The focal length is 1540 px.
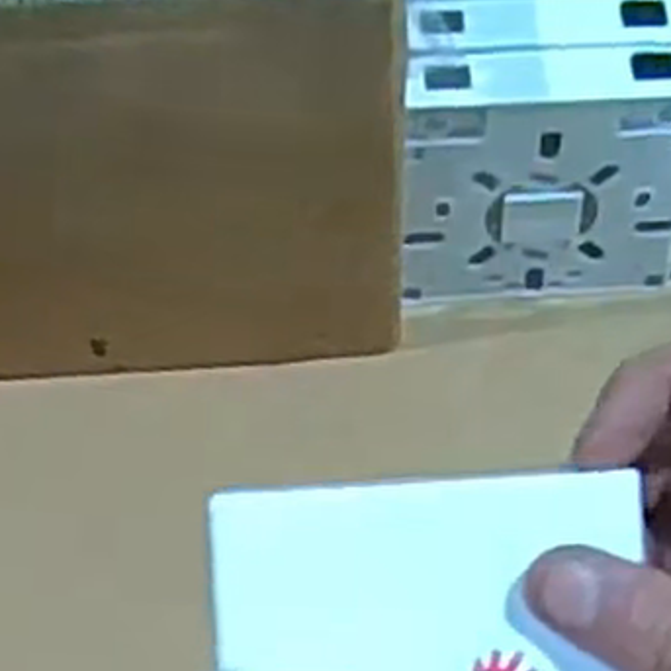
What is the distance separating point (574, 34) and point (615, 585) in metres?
0.205

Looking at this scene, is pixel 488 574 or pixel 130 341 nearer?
pixel 488 574

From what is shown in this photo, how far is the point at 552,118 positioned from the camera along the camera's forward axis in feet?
1.415

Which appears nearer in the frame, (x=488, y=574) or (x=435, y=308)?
(x=488, y=574)

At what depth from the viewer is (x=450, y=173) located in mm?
448

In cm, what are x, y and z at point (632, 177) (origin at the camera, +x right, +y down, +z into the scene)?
(8.7, -4.6, 44.9)

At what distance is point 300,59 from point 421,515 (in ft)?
0.401

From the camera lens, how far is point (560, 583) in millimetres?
285

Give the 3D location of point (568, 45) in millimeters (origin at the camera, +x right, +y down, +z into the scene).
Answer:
(65, -81, 434)

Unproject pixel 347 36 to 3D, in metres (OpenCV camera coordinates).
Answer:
(0.003, -0.069, 0.363)

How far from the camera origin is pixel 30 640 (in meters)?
0.439

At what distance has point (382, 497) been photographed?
305mm

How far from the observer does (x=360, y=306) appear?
45.8cm

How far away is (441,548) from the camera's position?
30.2 centimetres

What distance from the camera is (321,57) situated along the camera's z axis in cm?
36.8

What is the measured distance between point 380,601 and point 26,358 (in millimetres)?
201

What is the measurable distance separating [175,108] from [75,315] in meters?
0.101

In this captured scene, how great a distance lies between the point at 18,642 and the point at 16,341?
0.089 meters

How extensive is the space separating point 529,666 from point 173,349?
0.203 meters

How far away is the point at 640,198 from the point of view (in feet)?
1.502
